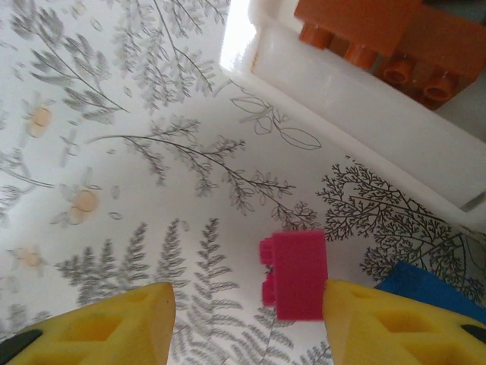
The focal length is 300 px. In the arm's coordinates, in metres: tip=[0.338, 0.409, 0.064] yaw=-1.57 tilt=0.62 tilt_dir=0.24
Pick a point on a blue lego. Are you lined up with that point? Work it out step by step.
Blue lego: pixel (425, 292)
Where the gripper would land, going straight down: (257, 283)
Gap right in the image ≈ 0.057 m
Gap up in the image ≈ -0.001 m
Image right, in the arm's axes = (cos(yaw), sin(yaw)) = (cos(-1.57), sin(-1.57)) = (0.001, -1.000)
Image up, in the arm's axes = (-sin(yaw), cos(yaw)) = (1.000, 0.001)
Move = gap right * image right + gap up * image up = 0.057 * (0.001, -1.000) + (-0.001) * (1.000, 0.001) = (-0.001, -0.057) m
Target = tip + move = (0.338, 0.409) + (-0.001, -0.057) = (0.337, 0.352) m
Length of the move = sqrt((-0.001)^2 + (-0.057)^2) = 0.057 m
Lined up (within 0.02 m)? 0.057 >= 0.02, so no
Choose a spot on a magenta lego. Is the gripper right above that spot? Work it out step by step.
Magenta lego: pixel (296, 276)
Where the gripper would land, going straight down: (257, 283)
Gap right in the image ≈ 0.015 m
Gap up in the image ≈ 0.004 m
Image right, in the arm's axes = (cos(yaw), sin(yaw)) = (cos(-1.57), sin(-1.57)) = (0.001, -1.000)
Image up, in the arm's axes = (-sin(yaw), cos(yaw)) = (1.000, 0.001)
Move = gap right * image right + gap up * image up = 0.015 * (0.001, -1.000) + 0.004 * (1.000, 0.001) = (0.004, -0.015) m
Target = tip + move = (0.338, 0.409) + (0.004, -0.015) = (0.342, 0.394) m
Length of the move = sqrt(0.004^2 + (-0.015)^2) = 0.016 m
Lined up (within 0.02 m)? 0.016 < 0.02, so yes
